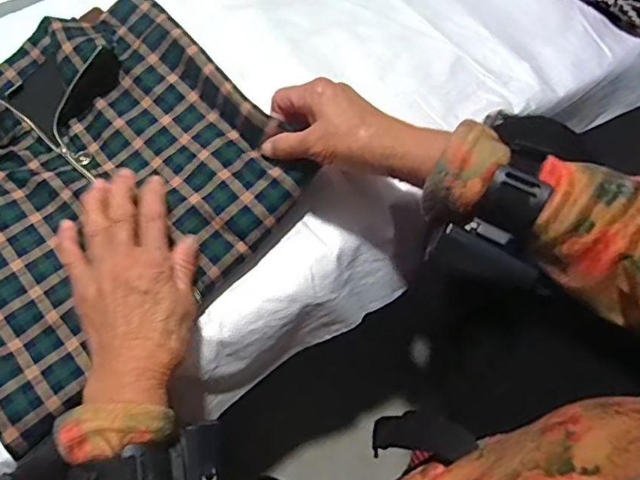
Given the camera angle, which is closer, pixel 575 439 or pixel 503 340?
pixel 575 439

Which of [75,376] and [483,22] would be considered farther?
[483,22]

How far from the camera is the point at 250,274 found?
460mm

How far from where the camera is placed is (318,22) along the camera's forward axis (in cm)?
56.4

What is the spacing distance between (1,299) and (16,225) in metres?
0.07

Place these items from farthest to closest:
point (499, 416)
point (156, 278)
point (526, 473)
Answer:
point (499, 416)
point (156, 278)
point (526, 473)

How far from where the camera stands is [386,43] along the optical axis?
0.57 m

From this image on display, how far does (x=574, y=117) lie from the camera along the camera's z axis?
61.2 cm

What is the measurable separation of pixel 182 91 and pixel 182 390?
27.9cm

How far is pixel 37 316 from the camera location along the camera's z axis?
381mm

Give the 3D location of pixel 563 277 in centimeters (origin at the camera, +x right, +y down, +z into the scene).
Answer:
(15.9, 2.4, 38.9)

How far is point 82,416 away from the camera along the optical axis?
0.31 metres

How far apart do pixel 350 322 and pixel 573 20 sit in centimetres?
41.0

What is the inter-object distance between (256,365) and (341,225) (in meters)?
0.16

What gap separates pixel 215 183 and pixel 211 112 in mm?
78

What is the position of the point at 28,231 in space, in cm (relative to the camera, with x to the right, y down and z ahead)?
(-25.5, -0.7, 40.4)

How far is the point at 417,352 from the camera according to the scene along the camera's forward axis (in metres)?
0.85

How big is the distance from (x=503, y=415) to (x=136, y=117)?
0.68 meters

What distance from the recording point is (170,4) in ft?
1.73

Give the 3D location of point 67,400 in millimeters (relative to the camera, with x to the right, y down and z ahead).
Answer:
(-193, 122, 363)

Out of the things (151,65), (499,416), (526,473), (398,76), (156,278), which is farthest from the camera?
(499,416)

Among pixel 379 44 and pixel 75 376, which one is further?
pixel 379 44

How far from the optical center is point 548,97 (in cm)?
56.4
